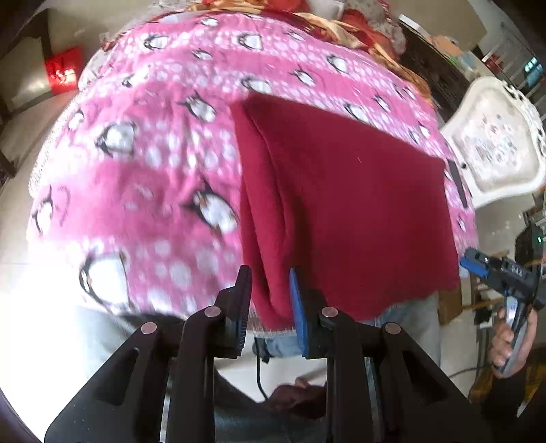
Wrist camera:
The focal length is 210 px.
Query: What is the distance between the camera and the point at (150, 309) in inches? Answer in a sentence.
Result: The point at (150, 309) lies at roughly 5.0 inches from the camera.
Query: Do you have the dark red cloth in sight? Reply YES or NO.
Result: YES
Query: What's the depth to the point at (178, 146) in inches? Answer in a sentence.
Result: The point at (178, 146) has a depth from the camera of 7.6 inches.
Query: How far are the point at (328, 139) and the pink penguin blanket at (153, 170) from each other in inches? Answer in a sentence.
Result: Between the point at (328, 139) and the pink penguin blanket at (153, 170), the distance is 7.5 inches.
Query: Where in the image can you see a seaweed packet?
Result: This photo doesn't show any seaweed packet.
